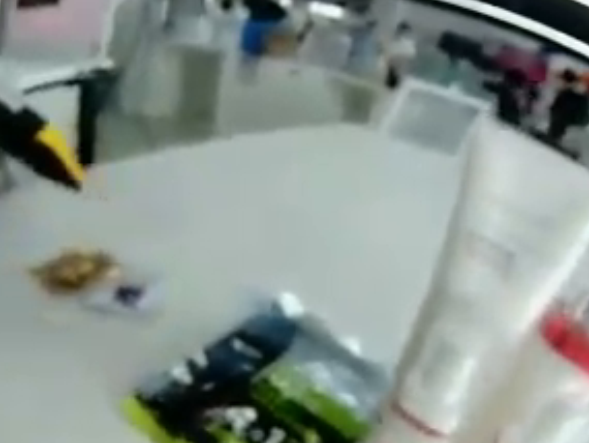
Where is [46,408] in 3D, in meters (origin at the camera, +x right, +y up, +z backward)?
(-0.141, -0.098, -0.203)

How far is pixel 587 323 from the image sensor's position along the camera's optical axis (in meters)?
0.15

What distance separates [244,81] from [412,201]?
7.739ft

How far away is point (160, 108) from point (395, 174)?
295.9cm

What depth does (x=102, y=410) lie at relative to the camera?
212mm

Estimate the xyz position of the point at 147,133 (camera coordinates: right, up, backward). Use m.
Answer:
(-1.015, 0.673, -3.004)

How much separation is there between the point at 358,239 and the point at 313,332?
0.19 metres

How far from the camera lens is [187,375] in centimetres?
24.7

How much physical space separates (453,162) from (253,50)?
216.4 cm

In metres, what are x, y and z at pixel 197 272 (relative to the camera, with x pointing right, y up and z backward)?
(-0.080, -0.041, -0.359)

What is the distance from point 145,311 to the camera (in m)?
0.30

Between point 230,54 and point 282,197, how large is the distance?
250.6 centimetres

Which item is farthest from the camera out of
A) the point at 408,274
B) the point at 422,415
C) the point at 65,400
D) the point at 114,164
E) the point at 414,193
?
the point at 414,193

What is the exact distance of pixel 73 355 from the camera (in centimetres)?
24.5

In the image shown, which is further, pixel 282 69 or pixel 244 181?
pixel 282 69

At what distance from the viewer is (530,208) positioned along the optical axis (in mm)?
153

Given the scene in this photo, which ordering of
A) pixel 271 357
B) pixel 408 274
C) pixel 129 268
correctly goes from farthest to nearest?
pixel 408 274, pixel 129 268, pixel 271 357

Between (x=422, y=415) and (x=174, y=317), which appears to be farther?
(x=174, y=317)

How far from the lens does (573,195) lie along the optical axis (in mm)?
142

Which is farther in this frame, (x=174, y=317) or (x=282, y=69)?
(x=282, y=69)

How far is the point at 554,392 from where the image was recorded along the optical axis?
14.7 cm

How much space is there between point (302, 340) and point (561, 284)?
0.19 m

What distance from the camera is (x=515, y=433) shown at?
0.14m
